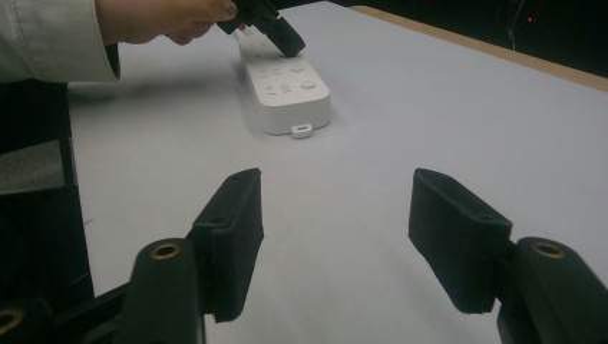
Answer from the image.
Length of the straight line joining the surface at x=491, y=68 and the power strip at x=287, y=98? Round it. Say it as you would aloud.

twenty-nine centimetres

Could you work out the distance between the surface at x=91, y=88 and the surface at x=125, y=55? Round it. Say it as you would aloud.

ten centimetres

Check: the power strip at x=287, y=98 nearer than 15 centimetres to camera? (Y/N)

N

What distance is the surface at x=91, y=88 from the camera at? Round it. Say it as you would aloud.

thirty-eight centimetres

